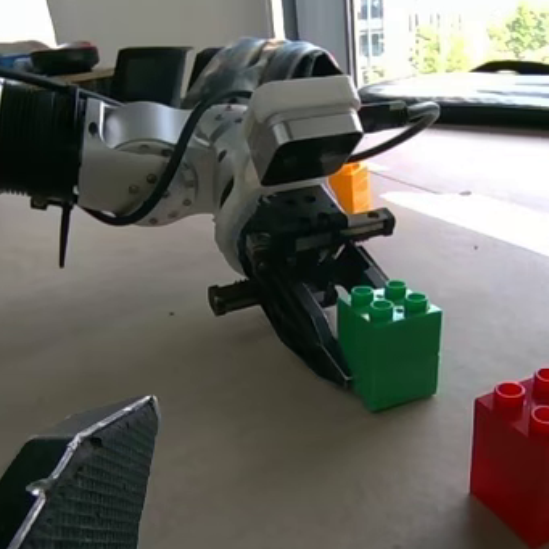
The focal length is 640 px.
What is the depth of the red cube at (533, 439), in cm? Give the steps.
True size ≈ 4.8 cm
Edge pixels: (526, 380), (546, 542)
Size in the image = √((546 − 526)² + (542 − 380)²) = 163 px
Depth = focal length × true size ÷ size in the image = 640 × 4.8 ÷ 163 = 18.8 cm
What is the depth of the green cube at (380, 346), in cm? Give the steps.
True size ≈ 3.9 cm
Edge pixels: (344, 353), (440, 336)
Size in the image = √((440 − 344)² + (353 − 336)²) = 97 px
Depth = focal length × true size ÷ size in the image = 640 × 3.9 ÷ 97 = 25.7 cm
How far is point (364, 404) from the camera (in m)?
0.259
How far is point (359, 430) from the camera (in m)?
0.245
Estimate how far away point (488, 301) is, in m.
0.332
